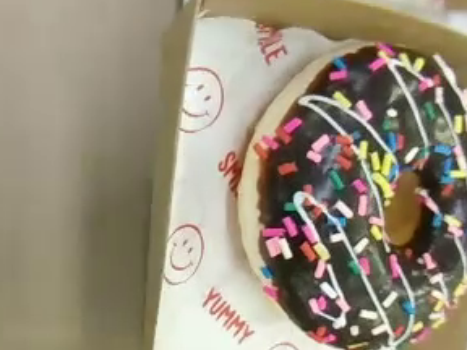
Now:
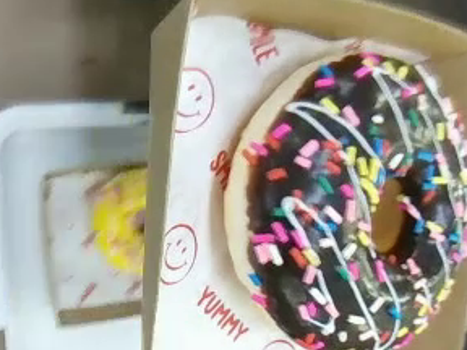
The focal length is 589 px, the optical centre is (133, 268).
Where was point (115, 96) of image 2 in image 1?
out of view
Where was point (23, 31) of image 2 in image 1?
out of view
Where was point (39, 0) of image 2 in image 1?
out of view
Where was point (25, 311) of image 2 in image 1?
out of view
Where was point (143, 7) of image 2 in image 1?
out of view
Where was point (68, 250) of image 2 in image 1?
out of view
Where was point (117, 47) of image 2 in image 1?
out of view
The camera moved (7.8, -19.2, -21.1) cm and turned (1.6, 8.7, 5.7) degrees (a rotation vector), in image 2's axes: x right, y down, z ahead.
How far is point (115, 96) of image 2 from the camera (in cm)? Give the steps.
Same point in image 1: out of view, so can't triangulate
Depth by eye: about 51.4 cm
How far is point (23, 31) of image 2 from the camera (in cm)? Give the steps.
Same point in image 1: out of view, so can't triangulate
Depth by eye: about 47.6 cm
